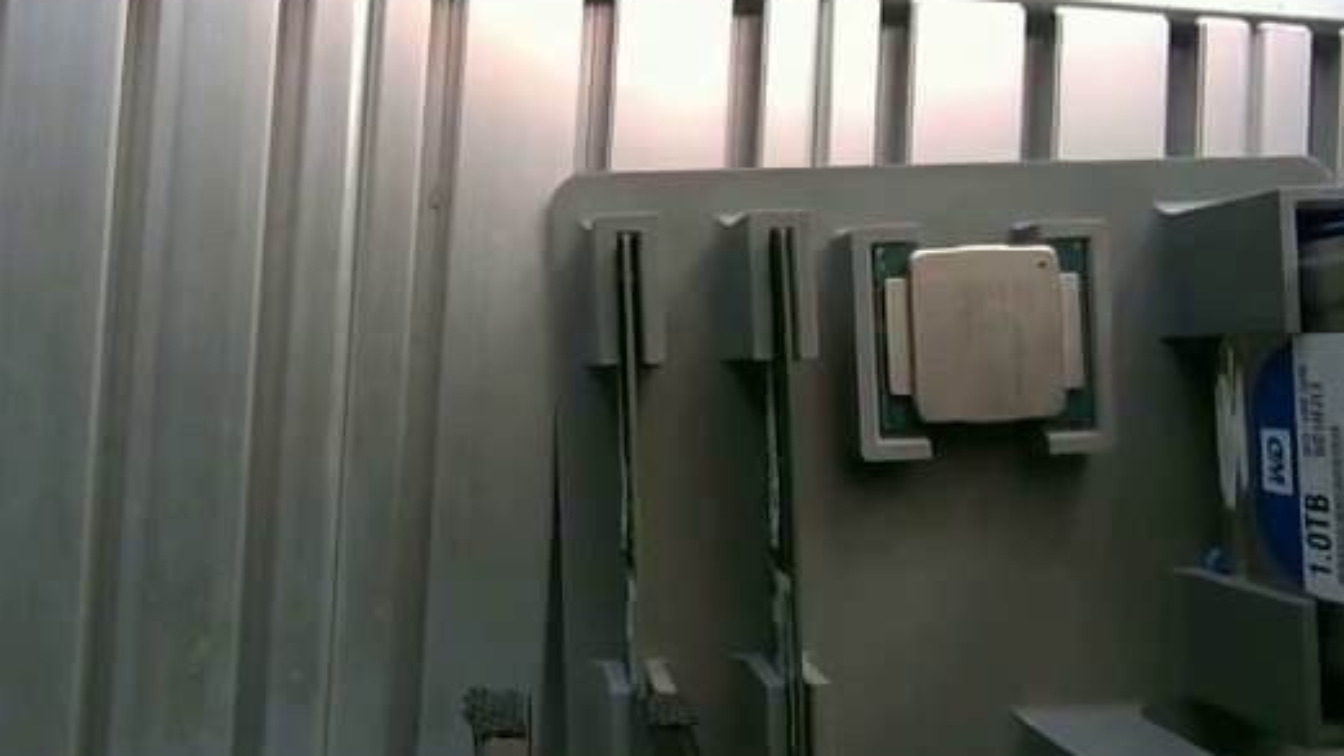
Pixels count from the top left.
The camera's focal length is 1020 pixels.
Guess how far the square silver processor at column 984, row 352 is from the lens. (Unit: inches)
The distance between the lens and the square silver processor at column 984, row 352 is 9.7 in.

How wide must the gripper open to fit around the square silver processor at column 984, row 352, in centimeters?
A gripper closing on the square silver processor at column 984, row 352 needs an opening of about 4.7 cm.

